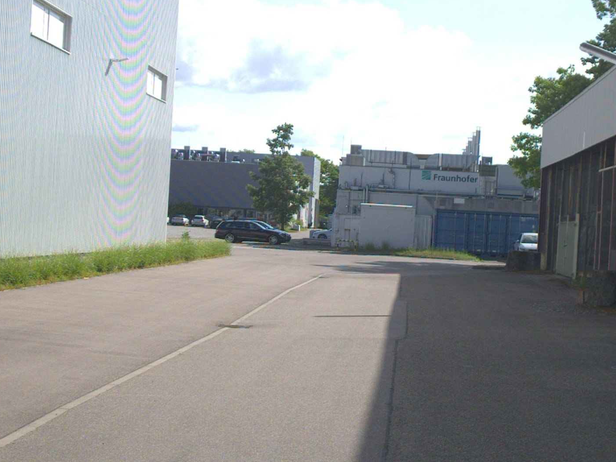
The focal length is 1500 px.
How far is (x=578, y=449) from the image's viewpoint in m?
10.5

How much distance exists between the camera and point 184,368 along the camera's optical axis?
15.7m

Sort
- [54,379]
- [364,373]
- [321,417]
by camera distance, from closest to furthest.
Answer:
[321,417], [54,379], [364,373]

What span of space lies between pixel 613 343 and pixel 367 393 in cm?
830

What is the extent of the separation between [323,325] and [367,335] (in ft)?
7.43

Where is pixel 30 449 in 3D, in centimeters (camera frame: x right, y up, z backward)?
(-184, -144, -990)

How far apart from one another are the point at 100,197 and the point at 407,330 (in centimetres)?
2304

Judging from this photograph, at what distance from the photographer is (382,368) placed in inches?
624

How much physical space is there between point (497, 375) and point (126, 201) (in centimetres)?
3315

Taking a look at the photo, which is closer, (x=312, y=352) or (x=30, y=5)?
(x=312, y=352)

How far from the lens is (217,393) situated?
43.9 feet

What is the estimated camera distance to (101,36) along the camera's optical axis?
141 ft

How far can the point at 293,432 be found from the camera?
35.9 feet

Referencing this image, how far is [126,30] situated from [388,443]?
37.0 m

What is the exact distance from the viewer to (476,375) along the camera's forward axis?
1558 centimetres

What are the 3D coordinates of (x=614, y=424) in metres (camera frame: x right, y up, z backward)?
(2.44, -1.53, -12.00)

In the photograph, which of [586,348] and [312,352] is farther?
[586,348]

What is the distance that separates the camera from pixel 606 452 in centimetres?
1049

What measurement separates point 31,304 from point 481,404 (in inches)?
474

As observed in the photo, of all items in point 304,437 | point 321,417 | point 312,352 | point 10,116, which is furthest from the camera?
point 10,116

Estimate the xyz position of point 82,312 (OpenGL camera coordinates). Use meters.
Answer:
(-3.40, -1.22, -22.50)

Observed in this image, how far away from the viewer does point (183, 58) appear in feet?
187

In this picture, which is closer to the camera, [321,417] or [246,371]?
[321,417]
